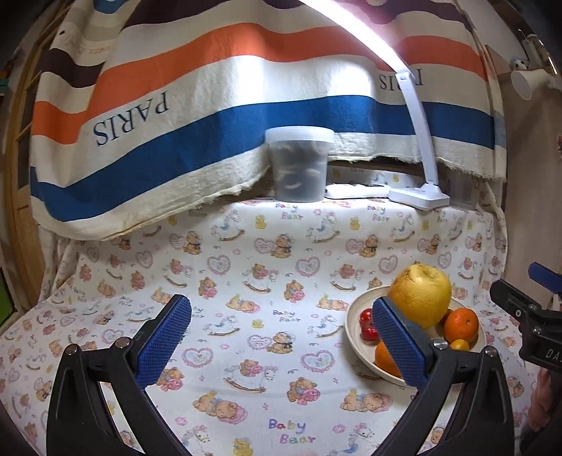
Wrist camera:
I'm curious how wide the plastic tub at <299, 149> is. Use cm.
roughly 8.0 cm
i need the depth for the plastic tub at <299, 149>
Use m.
Approximately 0.276 m.
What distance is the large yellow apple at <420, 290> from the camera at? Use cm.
The large yellow apple at <420, 290> sits about 20.4 cm away.
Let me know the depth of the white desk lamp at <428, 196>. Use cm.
Around 28.3 cm.
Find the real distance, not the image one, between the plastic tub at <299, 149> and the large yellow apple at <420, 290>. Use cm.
approx 23.7 cm
